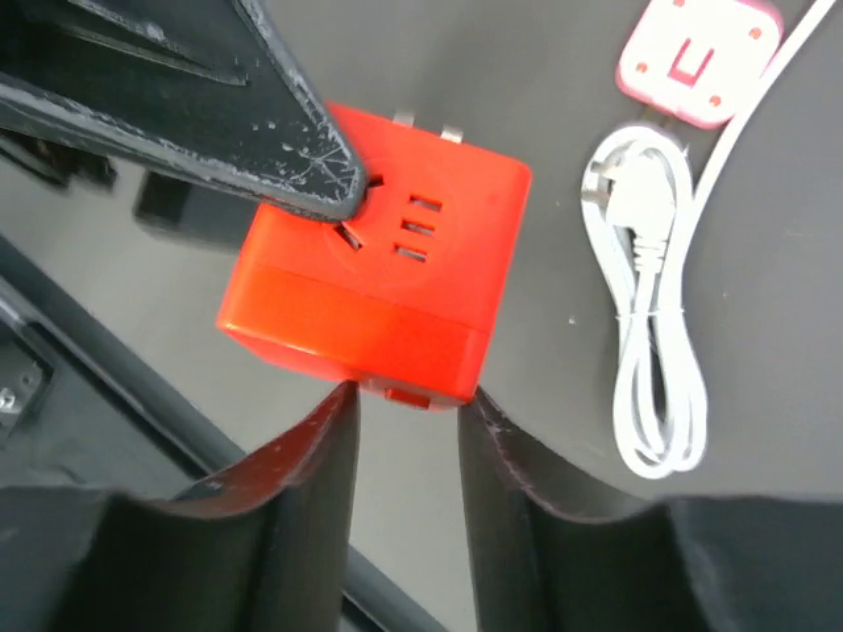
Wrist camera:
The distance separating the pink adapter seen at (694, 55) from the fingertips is 23.3 centimeters.
